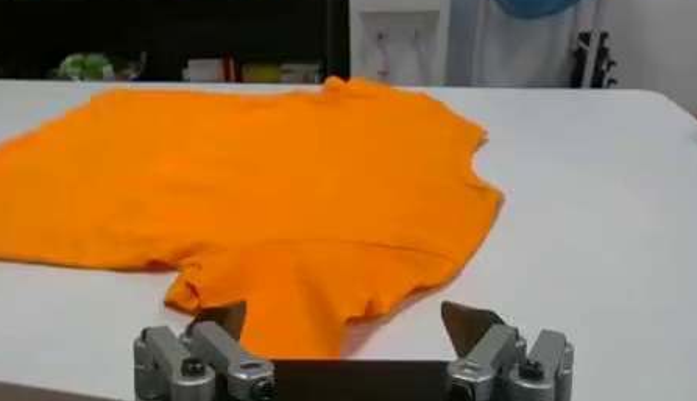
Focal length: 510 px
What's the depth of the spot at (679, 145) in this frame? 21.5 inches
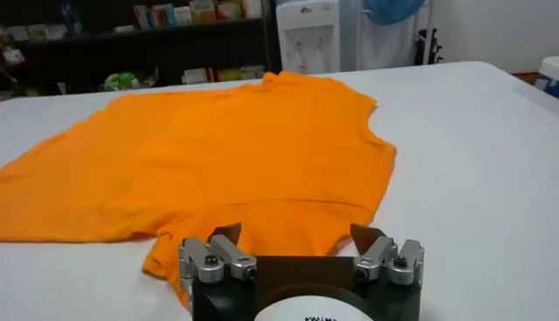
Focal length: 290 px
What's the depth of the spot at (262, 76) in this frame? 69.7 inches
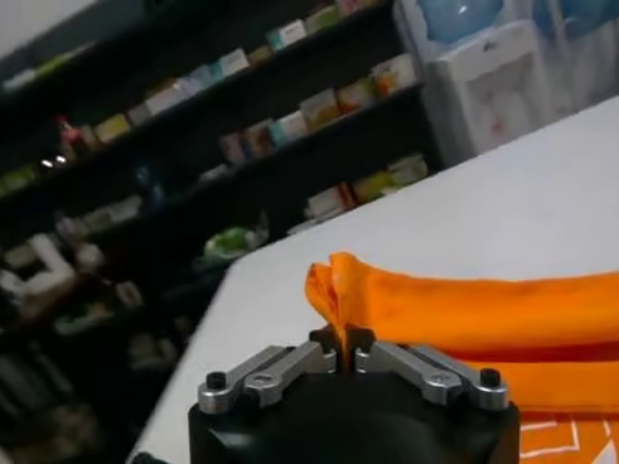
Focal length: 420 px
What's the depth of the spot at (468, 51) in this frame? 53.1 inches
